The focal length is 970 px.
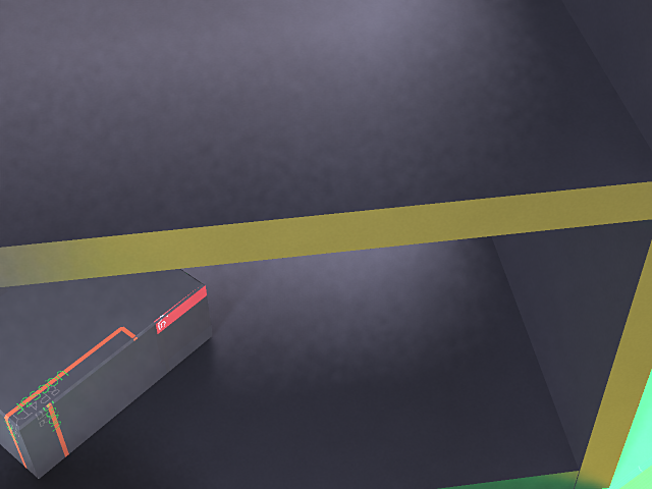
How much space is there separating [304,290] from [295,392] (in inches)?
2.07

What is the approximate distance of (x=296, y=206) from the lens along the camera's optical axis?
9.52 inches

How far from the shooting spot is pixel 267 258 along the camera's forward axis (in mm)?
247

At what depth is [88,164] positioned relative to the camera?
25.4 cm

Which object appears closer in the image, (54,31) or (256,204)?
(256,204)

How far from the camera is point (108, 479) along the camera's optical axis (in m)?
0.341

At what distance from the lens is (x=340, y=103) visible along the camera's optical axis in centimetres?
27.2

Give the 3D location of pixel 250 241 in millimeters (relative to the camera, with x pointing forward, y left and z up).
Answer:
(242, 19, 1)

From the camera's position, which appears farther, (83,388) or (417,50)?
(83,388)

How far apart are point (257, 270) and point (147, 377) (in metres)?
0.073

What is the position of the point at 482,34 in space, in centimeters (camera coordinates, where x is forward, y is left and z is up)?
(29.7, -4.8, 6.4)

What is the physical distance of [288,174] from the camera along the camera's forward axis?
25.1 centimetres

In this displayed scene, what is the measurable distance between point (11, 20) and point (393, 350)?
7.26 inches

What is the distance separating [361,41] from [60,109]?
91 millimetres

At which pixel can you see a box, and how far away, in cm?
(89,355), 34.1 cm

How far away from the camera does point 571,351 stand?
33.7 centimetres

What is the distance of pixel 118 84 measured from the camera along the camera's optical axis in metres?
0.280

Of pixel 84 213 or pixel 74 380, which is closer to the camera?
pixel 84 213
